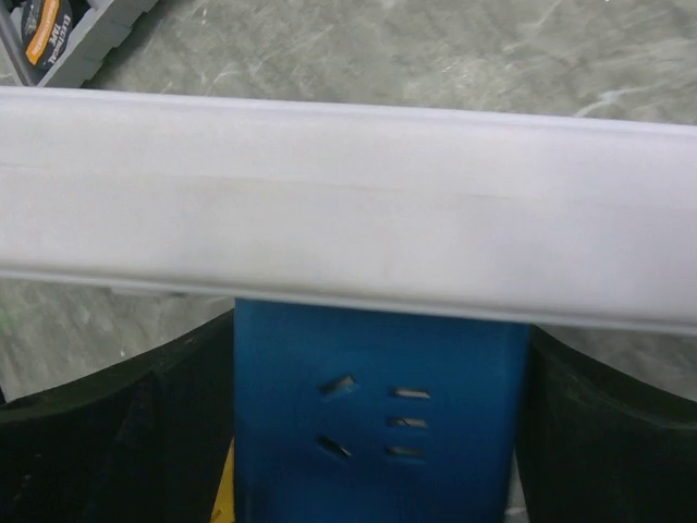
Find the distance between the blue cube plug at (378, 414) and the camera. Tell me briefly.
Somewhere near 9.2 centimeters.
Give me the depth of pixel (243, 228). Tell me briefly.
It's 7.1 centimeters away.
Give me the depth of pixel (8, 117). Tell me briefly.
I'd say 7.4 centimeters.
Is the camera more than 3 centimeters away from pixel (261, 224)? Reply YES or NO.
YES
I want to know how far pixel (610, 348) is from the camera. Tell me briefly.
Approximately 15.4 centimeters.
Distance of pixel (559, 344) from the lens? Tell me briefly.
10.6 centimeters from the camera.
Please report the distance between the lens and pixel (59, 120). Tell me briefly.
Roughly 7.2 centimeters.
